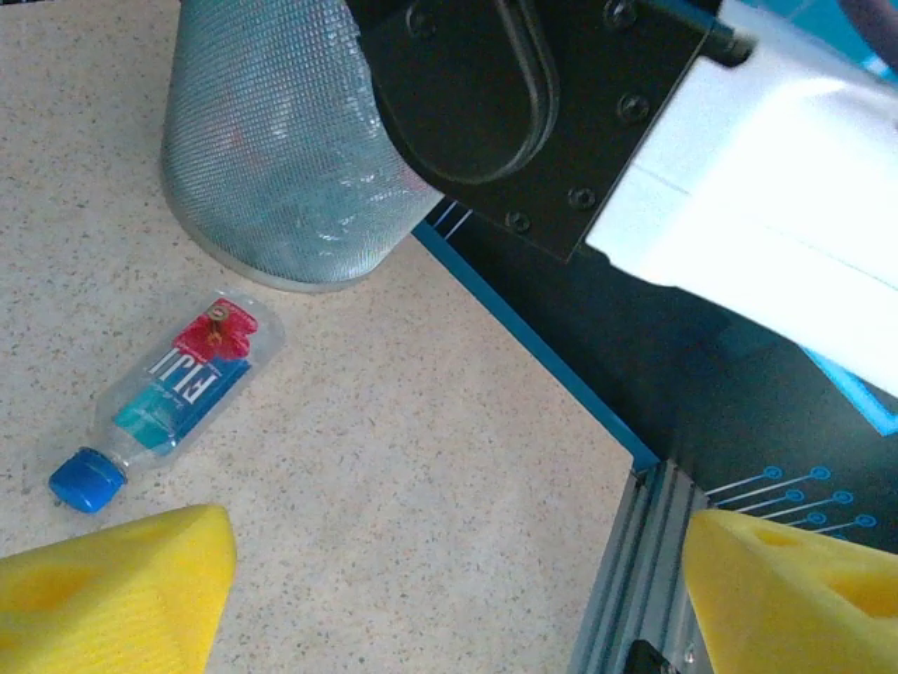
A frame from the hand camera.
[request] Does the blue-capped bottle at (160, 406) have a width larger than 1 inch?
[reply] Yes.
[request] How long is the blue-capped bottle at (160, 406) physically?
[reply] That's around 6.4 inches.
